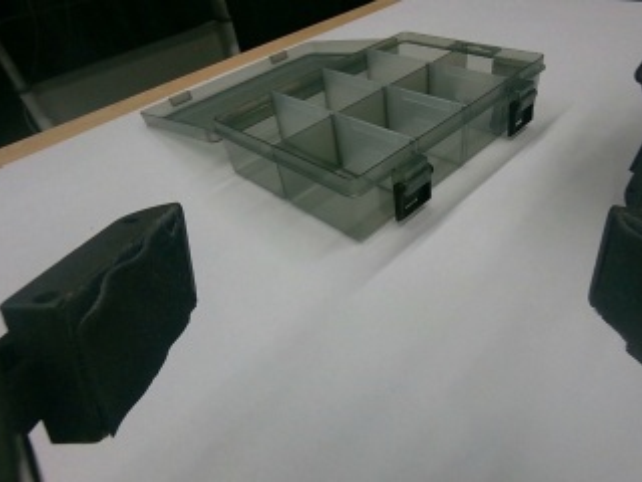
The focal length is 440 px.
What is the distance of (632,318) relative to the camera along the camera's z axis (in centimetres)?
7.1

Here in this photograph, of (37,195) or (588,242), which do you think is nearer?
(588,242)

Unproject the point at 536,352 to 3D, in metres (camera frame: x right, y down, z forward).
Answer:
(0.087, 0.045, 0.167)

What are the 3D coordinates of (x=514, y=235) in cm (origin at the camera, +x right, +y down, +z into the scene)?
(10.2, -0.3, 22.0)

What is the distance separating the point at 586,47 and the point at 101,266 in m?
0.504

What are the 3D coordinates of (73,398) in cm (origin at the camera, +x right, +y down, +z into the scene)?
(-3.6, 2.3, 6.7)

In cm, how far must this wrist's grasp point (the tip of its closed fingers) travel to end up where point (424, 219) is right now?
14.3

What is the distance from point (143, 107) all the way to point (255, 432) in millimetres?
381

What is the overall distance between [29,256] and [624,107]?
16.60 inches

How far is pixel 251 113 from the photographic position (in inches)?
12.02

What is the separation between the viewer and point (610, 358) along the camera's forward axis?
0.521 ft

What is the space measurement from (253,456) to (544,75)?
0.386 metres

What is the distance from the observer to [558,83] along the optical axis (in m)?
0.358

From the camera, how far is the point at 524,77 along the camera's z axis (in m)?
0.277

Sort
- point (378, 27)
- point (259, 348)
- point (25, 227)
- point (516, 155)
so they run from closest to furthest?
point (259, 348) → point (516, 155) → point (25, 227) → point (378, 27)

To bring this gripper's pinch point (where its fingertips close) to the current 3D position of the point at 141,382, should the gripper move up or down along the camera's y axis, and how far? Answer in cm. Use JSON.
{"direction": "down", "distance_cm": 2.9}

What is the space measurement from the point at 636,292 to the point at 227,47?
189.7 centimetres

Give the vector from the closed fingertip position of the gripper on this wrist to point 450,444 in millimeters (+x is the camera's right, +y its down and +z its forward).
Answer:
(30, 75, 39)

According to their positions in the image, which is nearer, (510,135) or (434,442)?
(434,442)

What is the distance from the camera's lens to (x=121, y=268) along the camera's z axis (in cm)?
7.4

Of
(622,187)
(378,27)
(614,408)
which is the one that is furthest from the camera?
(378,27)

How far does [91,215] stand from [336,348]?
20.3cm

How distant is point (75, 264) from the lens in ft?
0.243

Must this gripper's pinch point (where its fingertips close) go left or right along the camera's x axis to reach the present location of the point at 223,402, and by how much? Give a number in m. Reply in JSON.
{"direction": "left", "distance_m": 0.053}

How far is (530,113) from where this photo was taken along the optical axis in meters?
0.292

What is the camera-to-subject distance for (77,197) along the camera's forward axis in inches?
12.63
